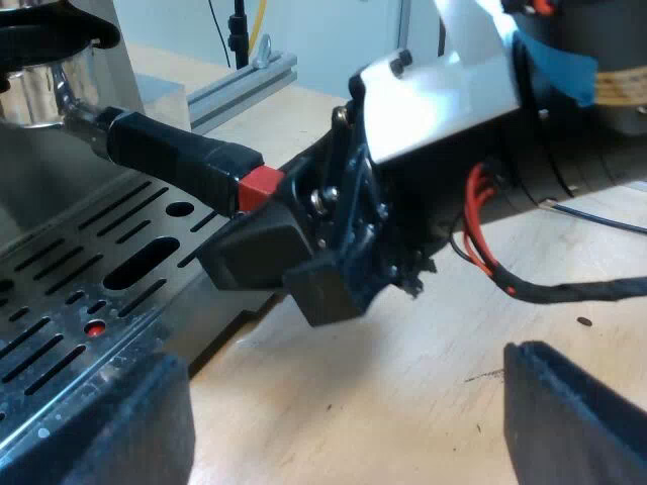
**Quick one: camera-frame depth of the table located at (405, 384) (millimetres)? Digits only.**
373

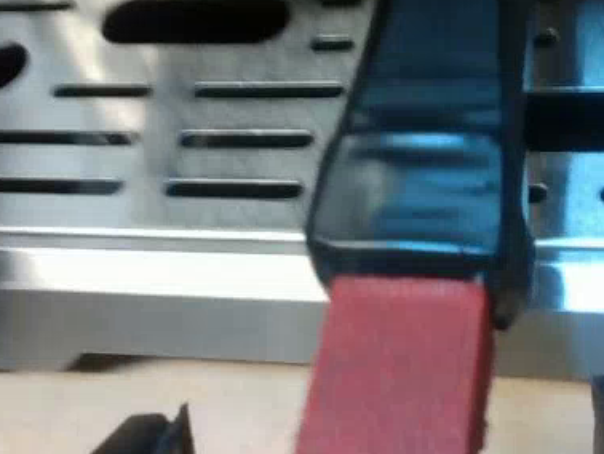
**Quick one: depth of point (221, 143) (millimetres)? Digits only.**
261

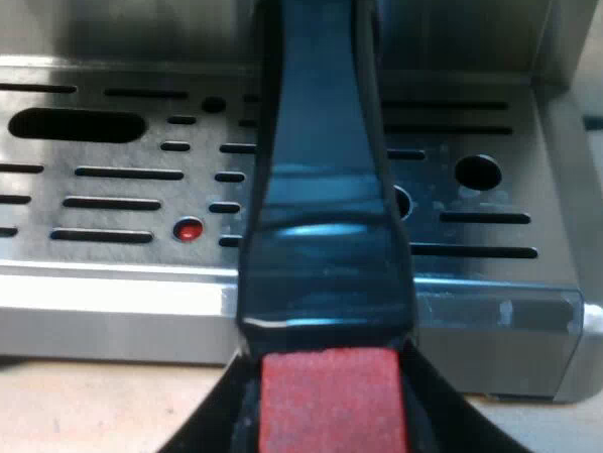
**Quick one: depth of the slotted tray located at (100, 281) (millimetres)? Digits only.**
222

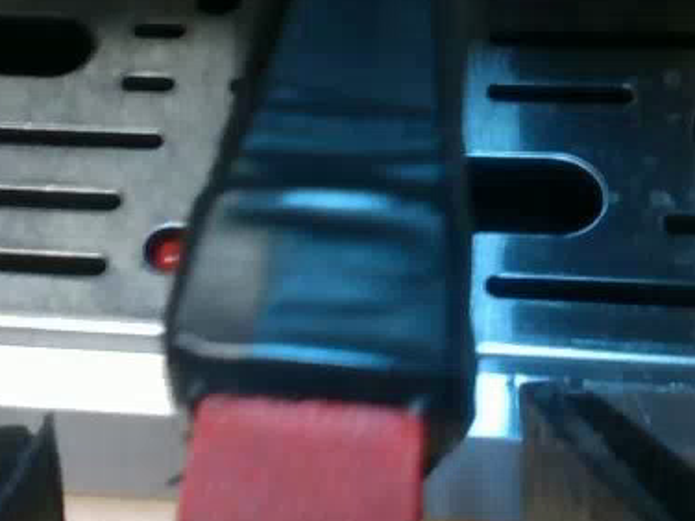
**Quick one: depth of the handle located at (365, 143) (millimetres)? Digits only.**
100

